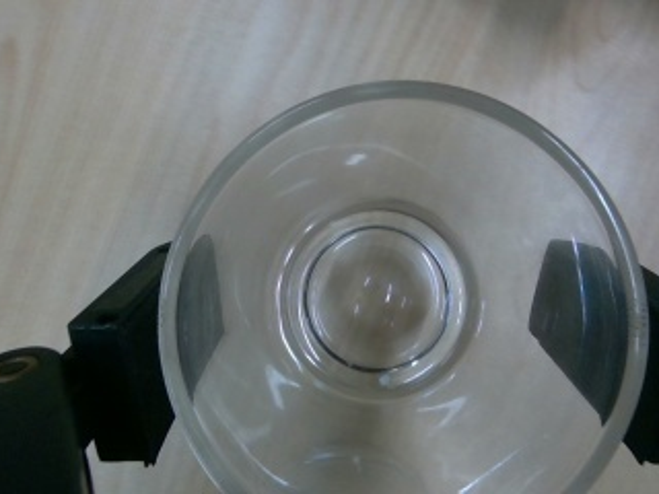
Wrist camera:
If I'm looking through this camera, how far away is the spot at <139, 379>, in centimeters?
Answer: Its depth is about 7.1 centimeters.
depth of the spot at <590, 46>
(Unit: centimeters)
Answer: 16.7 centimeters, roughly.
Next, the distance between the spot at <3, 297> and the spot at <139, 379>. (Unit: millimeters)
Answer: roughly 147 millimeters
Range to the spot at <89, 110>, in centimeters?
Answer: 18.2 centimeters or so.
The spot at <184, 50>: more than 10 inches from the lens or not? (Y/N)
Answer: N.
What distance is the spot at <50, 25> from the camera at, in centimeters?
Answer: Maybe 18.5 centimeters.
